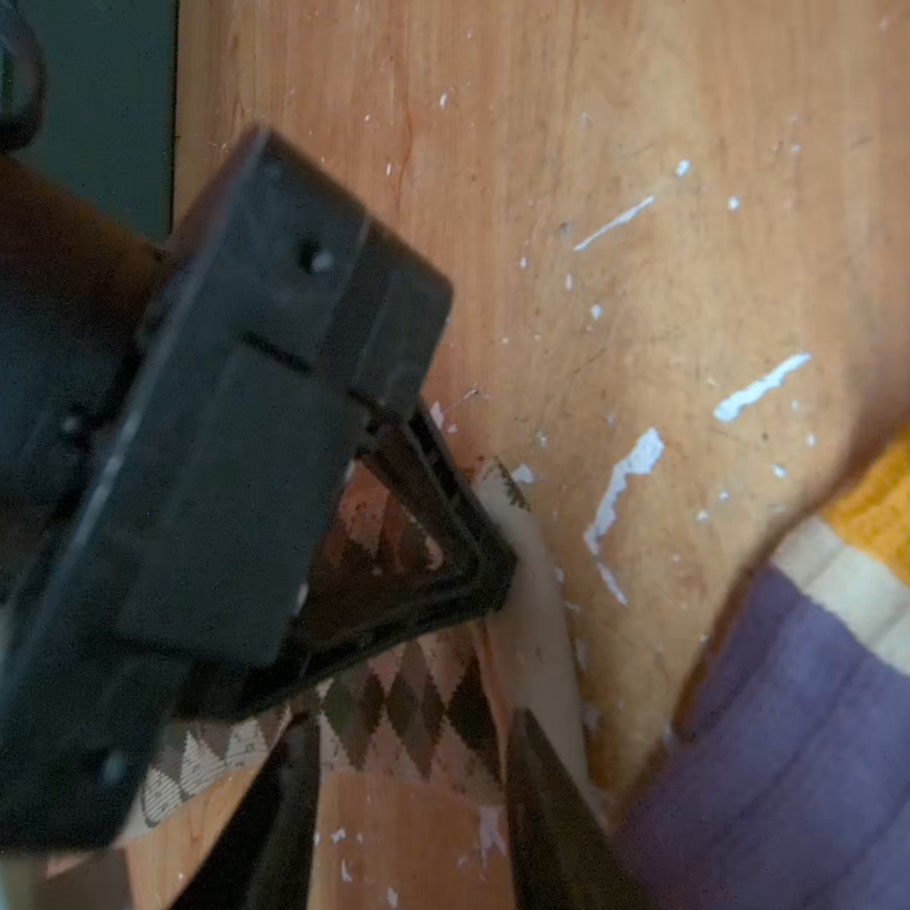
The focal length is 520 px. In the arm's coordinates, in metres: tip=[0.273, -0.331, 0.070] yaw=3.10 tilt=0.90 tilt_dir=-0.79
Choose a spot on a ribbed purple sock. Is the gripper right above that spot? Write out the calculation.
Ribbed purple sock: pixel (850, 756)
Where the gripper would land: (524, 677)
Offset right in the image ~ 0.062 m
Offset up in the image ~ 0.001 m
Image right, in the arm's axes = (cos(yaw), sin(yaw)) = (cos(3.10), sin(3.10)) = (-0.999, 0.042)
Image up, in the arm's axes = (-sin(yaw), cos(yaw)) = (-0.042, -0.999)
Move = offset right * image right + offset up * image up = 0.062 * (-0.999, 0.042) + 0.001 * (-0.042, -0.999) = (-0.062, 0.002) m
New position = tip + move = (0.273, -0.331) + (-0.062, 0.002) = (0.211, -0.329) m
Length of the move = sqrt((-0.062)**2 + 0.002**2) = 0.062 m
Lined up (within 0.02 m)? 0.062 >= 0.02, so no
